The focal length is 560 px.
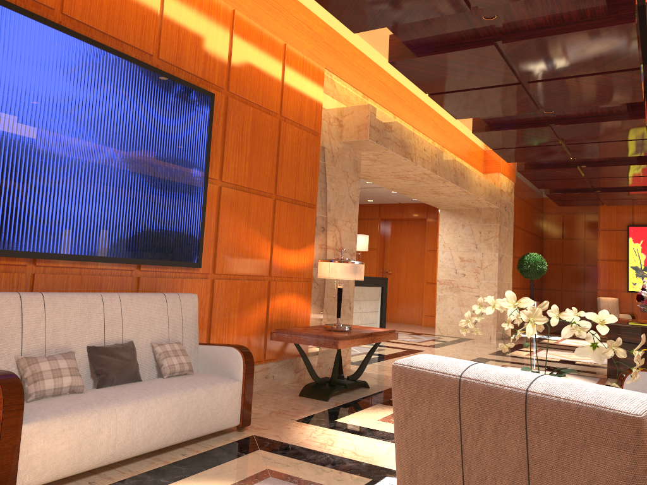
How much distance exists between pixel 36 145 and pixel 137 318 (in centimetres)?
125

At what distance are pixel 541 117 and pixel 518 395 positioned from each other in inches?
279

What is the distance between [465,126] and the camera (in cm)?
1094

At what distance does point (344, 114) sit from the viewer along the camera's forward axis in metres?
6.75

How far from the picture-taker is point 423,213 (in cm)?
1403

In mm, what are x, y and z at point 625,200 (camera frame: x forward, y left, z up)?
(13206, -7132, 463)

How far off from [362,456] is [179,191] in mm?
2333

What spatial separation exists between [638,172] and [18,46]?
10036 millimetres

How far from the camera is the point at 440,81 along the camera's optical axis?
6.04 metres

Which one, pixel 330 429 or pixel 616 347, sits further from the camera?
pixel 330 429

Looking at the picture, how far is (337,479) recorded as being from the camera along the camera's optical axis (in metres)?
3.12

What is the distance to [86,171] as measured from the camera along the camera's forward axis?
11.9 ft

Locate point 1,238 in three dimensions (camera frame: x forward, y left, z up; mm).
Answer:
(3168, 1822, -103)

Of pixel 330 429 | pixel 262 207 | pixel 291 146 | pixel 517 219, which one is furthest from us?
pixel 517 219

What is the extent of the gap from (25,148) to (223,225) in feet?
6.07

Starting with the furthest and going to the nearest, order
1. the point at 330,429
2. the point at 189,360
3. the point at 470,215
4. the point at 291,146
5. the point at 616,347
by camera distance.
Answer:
the point at 470,215, the point at 291,146, the point at 330,429, the point at 189,360, the point at 616,347

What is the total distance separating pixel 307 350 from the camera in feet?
19.6

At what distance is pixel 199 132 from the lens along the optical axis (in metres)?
4.52

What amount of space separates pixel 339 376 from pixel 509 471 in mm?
4731

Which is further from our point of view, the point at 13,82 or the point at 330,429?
the point at 330,429

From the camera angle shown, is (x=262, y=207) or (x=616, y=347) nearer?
(x=616, y=347)

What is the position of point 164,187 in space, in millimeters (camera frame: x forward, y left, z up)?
(4206, 1194, 247)

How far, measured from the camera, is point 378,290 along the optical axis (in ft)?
36.9
